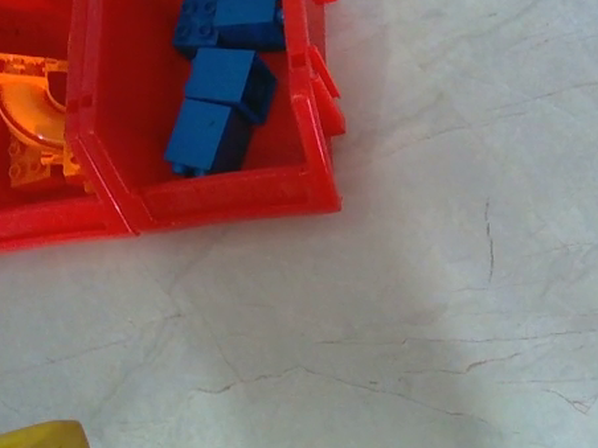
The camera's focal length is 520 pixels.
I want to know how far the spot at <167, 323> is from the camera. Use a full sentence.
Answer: In camera coordinates, the spot at <167, 323> has a depth of 32 centimeters.
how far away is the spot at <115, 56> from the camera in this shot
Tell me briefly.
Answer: The spot at <115, 56> sits 29 centimeters from the camera.
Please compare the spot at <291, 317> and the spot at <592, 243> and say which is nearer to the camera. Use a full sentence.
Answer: In this photo, of the spot at <291, 317> and the spot at <592, 243>, the one closer to the camera is the spot at <592, 243>.
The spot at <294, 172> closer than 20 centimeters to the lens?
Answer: No
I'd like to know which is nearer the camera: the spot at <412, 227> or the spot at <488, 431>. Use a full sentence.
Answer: Out of the spot at <412, 227> and the spot at <488, 431>, closest to the camera is the spot at <488, 431>.
